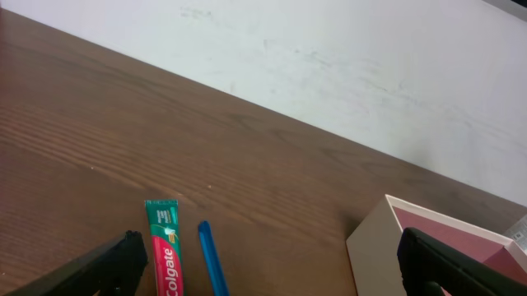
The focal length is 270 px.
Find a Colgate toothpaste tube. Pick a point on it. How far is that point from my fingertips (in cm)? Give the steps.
Where the fingertips would meet: at (263, 243), depth ≈ 9.5 cm
Colgate toothpaste tube: at (161, 209), depth ≈ 28.3 cm
Forward = object depth − fingertip depth = 28.3 − 9.5 = 18.8 cm
Right of the fingertips ≈ -10.9 cm
Down from the fingertips ≈ 3.0 cm
Total distance = √(forward² + right² + down²) = √(18.8² + (-10.9)² + 3.0²) = 21.9 cm
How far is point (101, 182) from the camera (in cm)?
29.5
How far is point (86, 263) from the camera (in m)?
0.07
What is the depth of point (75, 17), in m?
0.54
